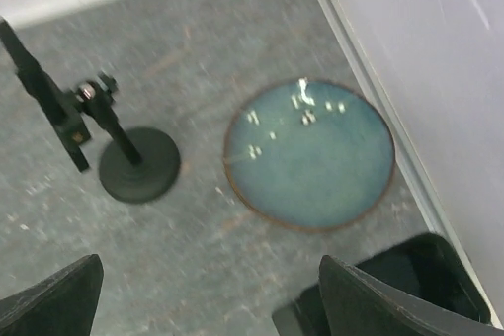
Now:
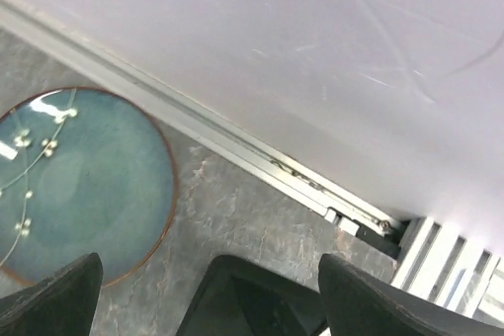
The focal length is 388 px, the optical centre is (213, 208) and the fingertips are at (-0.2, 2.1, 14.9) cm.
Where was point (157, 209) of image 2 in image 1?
[351, 207]
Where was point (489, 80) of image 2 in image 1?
out of view
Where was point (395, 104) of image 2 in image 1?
out of view
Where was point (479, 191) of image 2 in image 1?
out of view
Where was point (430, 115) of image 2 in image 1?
out of view
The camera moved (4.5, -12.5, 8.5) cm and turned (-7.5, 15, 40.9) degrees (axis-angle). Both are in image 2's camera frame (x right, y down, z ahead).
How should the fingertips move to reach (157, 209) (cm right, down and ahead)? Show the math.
Match in image 1: (351, 207)
Lens distortion: small
Corrected for the turn = (351, 207) rotated by (7.5, -15, -40.9) degrees = (204, 107)
Disparity in y = 107 - 209 = -102 px
Pixels from centre = 107 - 208 = -101 px
Depth = (focal length × move down - pixels from centre × move ahead) / disparity = (388 × (-12.5) - (-101) × 8.5) / (-102) = (-4850 - (-858.5)) / (-102) = -3991.5 / (-102) = 39.1 cm
Right of the camera = (x - centre x) × depth / focal length = (157 - 213) × 39.1 / 388 = -5.6 cm
Down from the camera = (y - centre y) × depth / focal length = (209 - 208) × 39.1 / 388 = 0.1 cm
From the fingertips = (right, down, depth) - fingertips = (-5.6, 0.1, 39.1) - (-0.2, 2.1, 14.9) = (-5.4, -2.0, 24.2) cm
Between the fingers? no
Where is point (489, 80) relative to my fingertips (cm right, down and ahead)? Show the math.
Match in image 1: out of view, so can't triangulate
Depth ≈ 19.9 cm
Right of the camera ≈ 14.4 cm
Down from the camera ≈ -6.7 cm
From the fingertips = (right, down, depth) - fingertips = (14.4, -6.7, 19.9) - (-0.2, 2.1, 14.9) = (14.6, -8.8, 5.0) cm
Between the fingers? no
